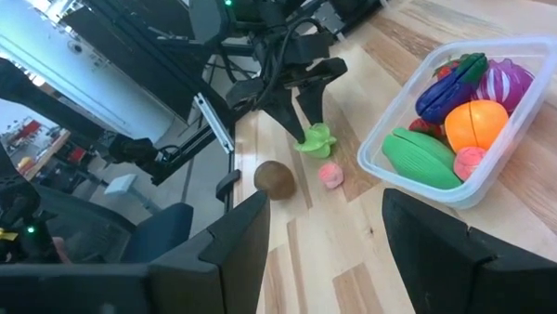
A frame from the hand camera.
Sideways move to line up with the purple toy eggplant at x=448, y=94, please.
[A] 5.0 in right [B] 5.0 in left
A
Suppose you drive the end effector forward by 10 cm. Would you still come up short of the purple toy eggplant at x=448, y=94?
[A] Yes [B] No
A
